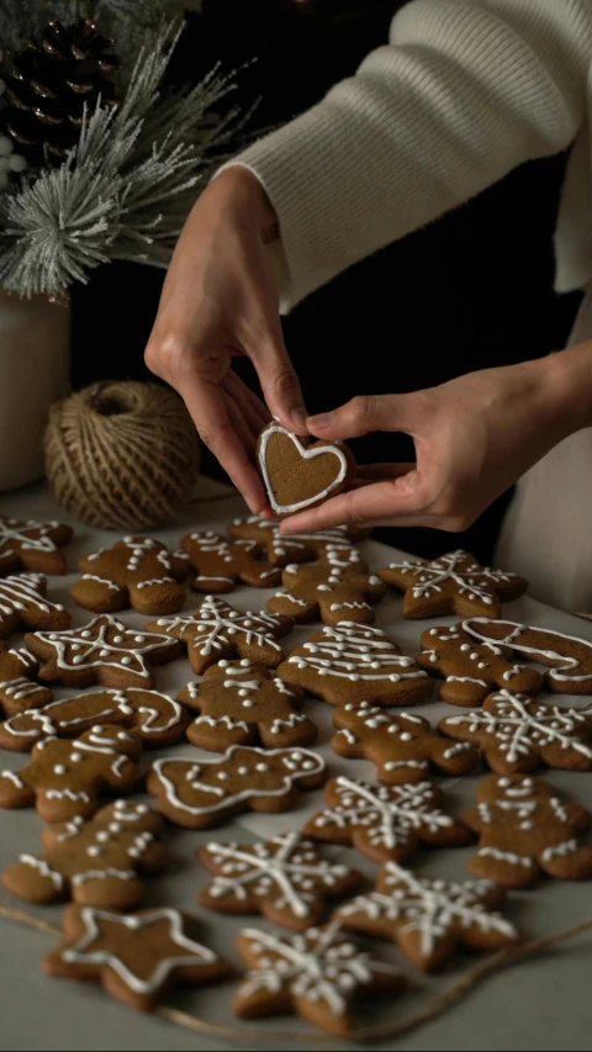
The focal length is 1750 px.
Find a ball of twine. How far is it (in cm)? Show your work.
Pixel: (122, 454)
Edges: (45, 444), (199, 465)
Size in the image = √((199 − 45)² + (465 − 444)²) = 155 px
Real size ≈ 9.5 cm
Depth = focal length × real size ÷ size in the image = 1750 × 9.5 ÷ 155 = 107.3 cm
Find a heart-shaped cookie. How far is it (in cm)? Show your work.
Pixel: (301, 469)
Edges: (259, 459), (349, 480)
Size in the image = √((349 − 259)² + (480 − 459)²) = 92 px
Real size ≈ 5.1 cm
Depth = focal length × real size ÷ size in the image = 1750 × 5.1 ÷ 92 = 97.0 cm
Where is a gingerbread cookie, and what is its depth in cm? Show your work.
Pixel: (135, 952)
Edges: (53, 950), (228, 965)
Size in the image = √((228 − 53)² + (965 − 950)²) = 176 px
Real size ≈ 7.3 cm
Depth = focal length × real size ÷ size in the image = 1750 × 7.3 ÷ 176 = 72.6 cm
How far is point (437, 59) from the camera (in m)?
1.024
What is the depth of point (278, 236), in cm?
102.6
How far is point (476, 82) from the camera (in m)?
1.026
